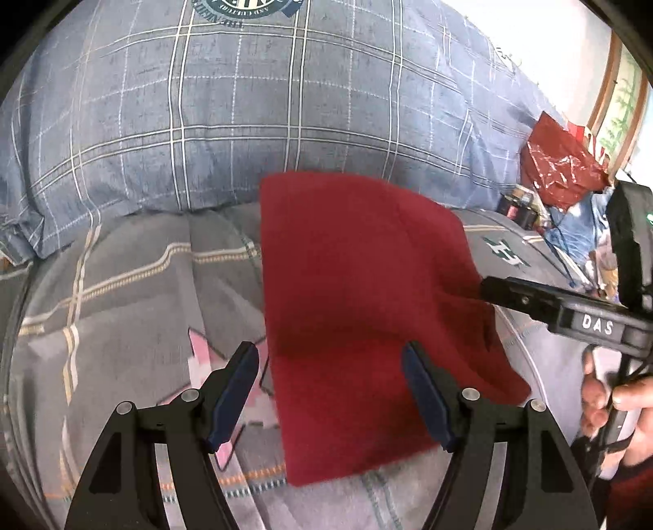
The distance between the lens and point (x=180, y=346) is 18.0 cm.
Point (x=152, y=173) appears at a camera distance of 24.8 cm.
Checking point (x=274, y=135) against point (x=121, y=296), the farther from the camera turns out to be point (x=274, y=135).
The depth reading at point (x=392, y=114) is 33.6 cm.
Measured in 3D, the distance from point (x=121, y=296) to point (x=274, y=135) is 26.9 cm.
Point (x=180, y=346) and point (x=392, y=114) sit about 42.0 cm from each other.
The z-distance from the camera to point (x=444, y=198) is 46.9 cm.
